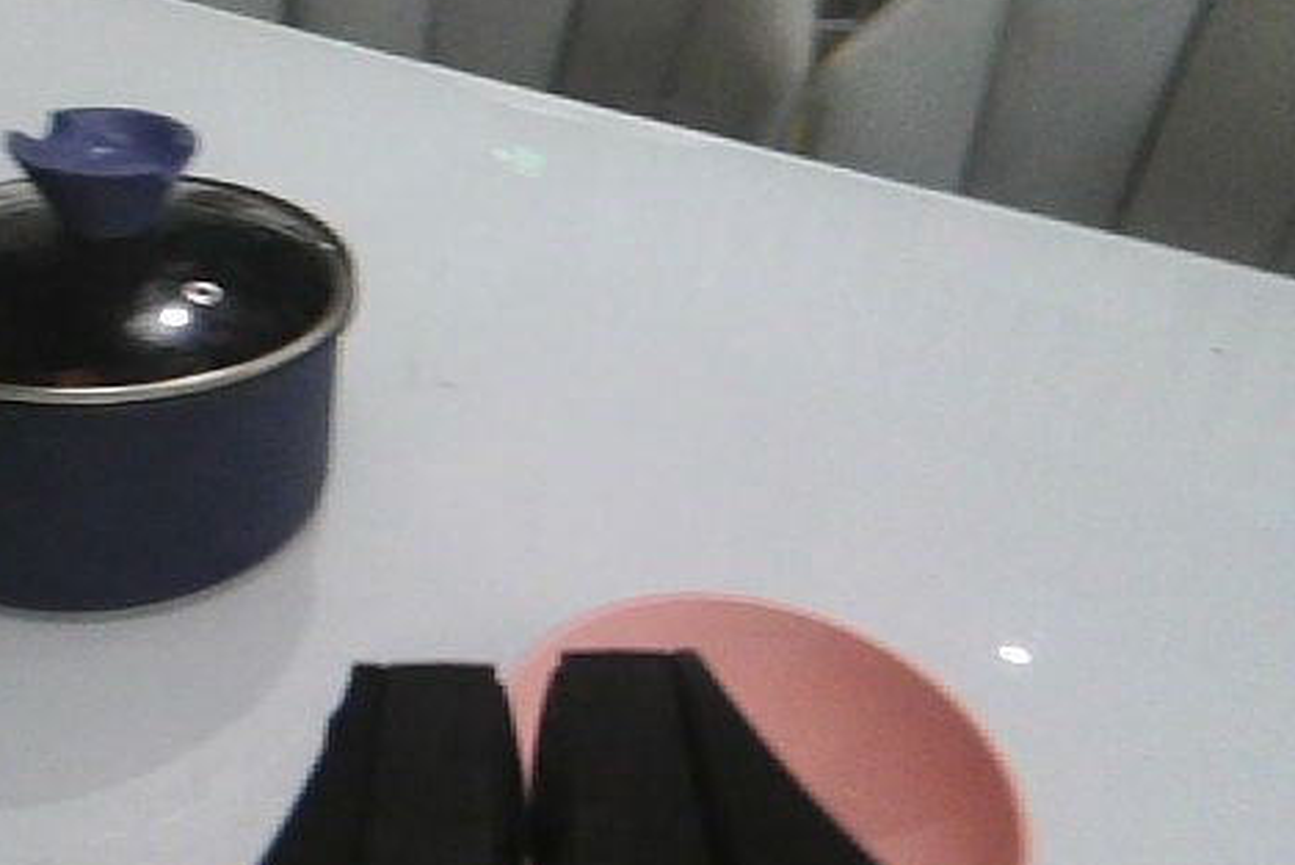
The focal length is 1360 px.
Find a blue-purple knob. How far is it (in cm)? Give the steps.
Pixel: (106, 164)
Edge pixels: (26, 174), (180, 174)
Apparent size = 180 - 26 = 154 px
True size ≈ 4.7 cm
Distance = focal length * true size / apparent size = 1360 * 4.7 / 154 = 41.5 cm
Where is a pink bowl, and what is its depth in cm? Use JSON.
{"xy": [884, 750], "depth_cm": 37.3}
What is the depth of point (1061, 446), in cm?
60.2
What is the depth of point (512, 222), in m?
0.76
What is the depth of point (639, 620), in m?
0.39
